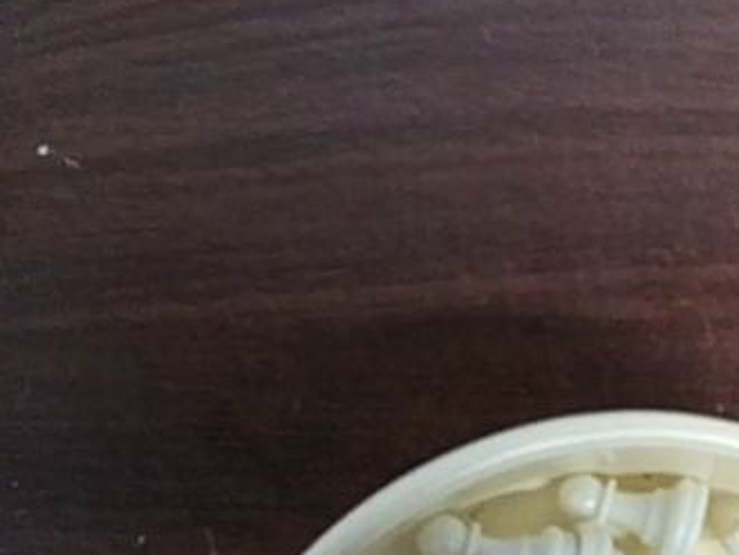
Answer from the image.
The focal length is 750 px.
Of the spot at (540, 374) and the cream bowl @ (619, 437), which one is farther from the camera?
a: the cream bowl @ (619, 437) b: the spot at (540, 374)
b: the spot at (540, 374)
Camera-to-spot at (731, 415) range?
a: 26 centimetres b: 13 centimetres
b: 13 centimetres
the spot at (54, 202) further than 40 centimetres from cam
a: Yes b: No
b: No
What's the spatial distance between the cream bowl @ (619, 437) and the spot at (466, 520)?
a: 13 centimetres b: 6 centimetres c: 3 centimetres d: 27 centimetres
c: 3 centimetres
Please report the distance between the lens and the spot at (137, 144).
a: 16 centimetres b: 26 centimetres
a: 16 centimetres
checking depth order, the spot at (66, 184) or the spot at (466, 520) nearer the camera?
a: the spot at (466, 520) b: the spot at (66, 184)
a: the spot at (466, 520)
